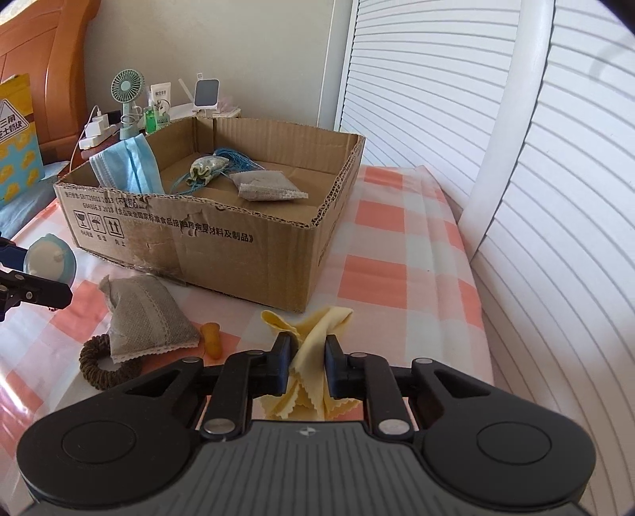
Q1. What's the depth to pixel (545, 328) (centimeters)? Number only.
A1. 22.2

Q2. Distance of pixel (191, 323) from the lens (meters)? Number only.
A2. 0.190

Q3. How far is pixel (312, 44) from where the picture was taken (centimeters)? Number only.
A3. 76.9

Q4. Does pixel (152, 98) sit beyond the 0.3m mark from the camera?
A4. Yes.

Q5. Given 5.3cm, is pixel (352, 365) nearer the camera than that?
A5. No.

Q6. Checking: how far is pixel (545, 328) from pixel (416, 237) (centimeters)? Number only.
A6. 17.3

